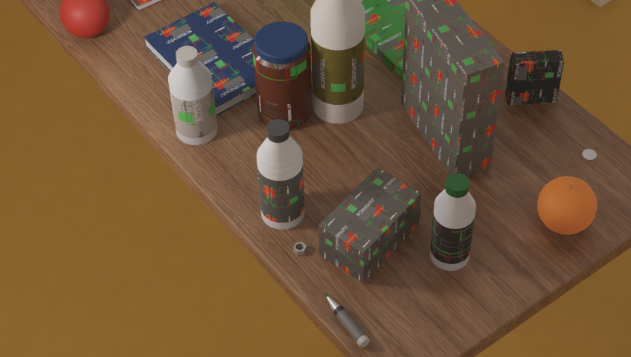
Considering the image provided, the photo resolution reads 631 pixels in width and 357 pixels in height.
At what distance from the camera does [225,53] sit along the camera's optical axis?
1.906m

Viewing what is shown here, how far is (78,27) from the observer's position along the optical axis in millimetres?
1916

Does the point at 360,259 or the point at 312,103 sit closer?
the point at 360,259

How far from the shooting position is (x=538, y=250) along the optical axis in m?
1.673

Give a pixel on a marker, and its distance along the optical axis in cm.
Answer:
[348,323], 158.5 cm

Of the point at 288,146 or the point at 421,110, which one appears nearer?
the point at 288,146

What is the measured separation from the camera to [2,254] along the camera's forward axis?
2.852 meters

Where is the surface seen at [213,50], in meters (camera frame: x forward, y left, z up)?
(1.910, 0.158, 0.199)

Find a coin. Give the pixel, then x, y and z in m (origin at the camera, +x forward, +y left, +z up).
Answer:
(588, 155), at (1.780, -0.394, 0.034)

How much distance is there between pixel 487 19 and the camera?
3.338 m

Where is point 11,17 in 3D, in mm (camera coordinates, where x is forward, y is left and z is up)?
(3378, 832, 441)

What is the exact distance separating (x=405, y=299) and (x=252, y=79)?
448mm

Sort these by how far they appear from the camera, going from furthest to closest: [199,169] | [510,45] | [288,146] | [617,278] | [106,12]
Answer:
[510,45] → [617,278] → [106,12] → [199,169] → [288,146]

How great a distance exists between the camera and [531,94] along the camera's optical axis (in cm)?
183.4

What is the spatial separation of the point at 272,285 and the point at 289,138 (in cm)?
121.2

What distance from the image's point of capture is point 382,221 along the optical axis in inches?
63.96

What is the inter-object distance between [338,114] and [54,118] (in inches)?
58.52

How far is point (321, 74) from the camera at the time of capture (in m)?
1.765

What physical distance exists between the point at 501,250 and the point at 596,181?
0.619 feet
